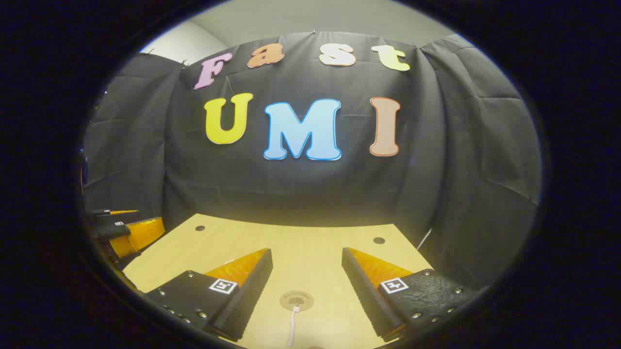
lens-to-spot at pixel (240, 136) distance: 0.706m
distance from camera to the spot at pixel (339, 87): 0.630m
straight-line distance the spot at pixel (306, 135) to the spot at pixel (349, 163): 0.240m
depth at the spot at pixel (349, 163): 0.697m
